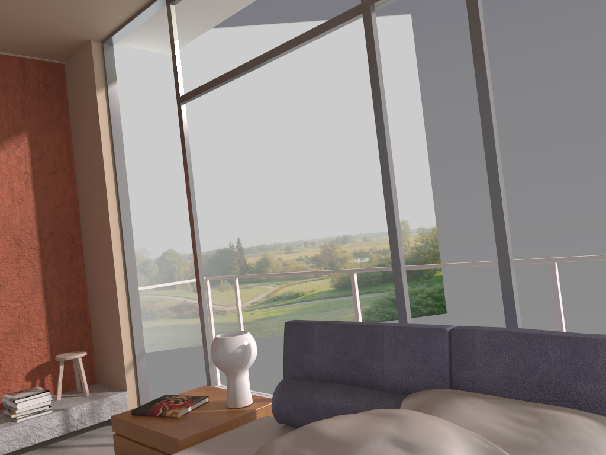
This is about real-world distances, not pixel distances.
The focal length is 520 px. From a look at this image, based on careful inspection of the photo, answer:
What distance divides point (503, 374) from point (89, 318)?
3.95 metres

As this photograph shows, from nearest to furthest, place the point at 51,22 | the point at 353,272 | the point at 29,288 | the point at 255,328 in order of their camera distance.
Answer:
1. the point at 353,272
2. the point at 51,22
3. the point at 29,288
4. the point at 255,328

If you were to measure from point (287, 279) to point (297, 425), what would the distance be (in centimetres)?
1931

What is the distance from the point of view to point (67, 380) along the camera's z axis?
176 inches

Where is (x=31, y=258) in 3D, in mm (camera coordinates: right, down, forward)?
(-2263, 254, 4377)

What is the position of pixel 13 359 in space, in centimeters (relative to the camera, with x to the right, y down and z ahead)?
(-232, 106, 421)

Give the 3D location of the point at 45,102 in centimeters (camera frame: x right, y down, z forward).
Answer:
(-225, -109, 458)

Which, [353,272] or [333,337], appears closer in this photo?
[333,337]

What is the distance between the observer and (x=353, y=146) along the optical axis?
21765 mm

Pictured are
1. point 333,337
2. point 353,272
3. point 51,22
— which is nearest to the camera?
point 333,337

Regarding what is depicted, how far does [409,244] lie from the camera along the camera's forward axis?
21827mm

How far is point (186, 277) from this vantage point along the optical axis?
20.9m

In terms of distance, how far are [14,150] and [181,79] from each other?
1720mm

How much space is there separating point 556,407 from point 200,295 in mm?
2653

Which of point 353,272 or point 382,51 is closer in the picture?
point 353,272

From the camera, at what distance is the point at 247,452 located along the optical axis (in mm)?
1920

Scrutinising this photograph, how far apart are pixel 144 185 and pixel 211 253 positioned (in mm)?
3812

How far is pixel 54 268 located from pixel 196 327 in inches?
666

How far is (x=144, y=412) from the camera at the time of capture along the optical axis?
251 cm

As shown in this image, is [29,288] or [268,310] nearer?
[29,288]

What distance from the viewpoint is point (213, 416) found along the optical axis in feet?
7.87

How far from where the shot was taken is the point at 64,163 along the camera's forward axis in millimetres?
4645

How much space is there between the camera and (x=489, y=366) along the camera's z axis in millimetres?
1685
